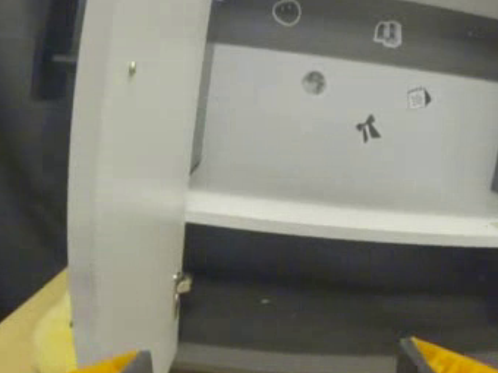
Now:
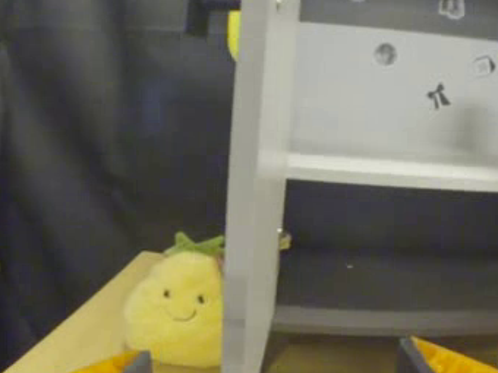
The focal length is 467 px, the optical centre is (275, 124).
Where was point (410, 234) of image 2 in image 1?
[331, 268]
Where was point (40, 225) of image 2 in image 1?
out of view
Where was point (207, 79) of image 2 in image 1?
hidden
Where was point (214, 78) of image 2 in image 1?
hidden
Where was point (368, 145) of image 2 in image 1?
[288, 176]
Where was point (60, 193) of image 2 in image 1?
out of view
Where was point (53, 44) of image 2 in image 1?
out of view
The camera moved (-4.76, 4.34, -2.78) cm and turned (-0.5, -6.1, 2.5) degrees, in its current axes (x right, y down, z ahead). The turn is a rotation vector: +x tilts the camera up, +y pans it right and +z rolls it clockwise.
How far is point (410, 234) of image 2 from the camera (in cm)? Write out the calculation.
Match in image 1: (331, 268)
Lens distortion: too large to triangulate
Estimated depth ≈ 73.7 cm
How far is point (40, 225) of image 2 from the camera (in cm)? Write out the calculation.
Match in image 1: out of view, so can't triangulate
Estimated depth ≈ 93.6 cm
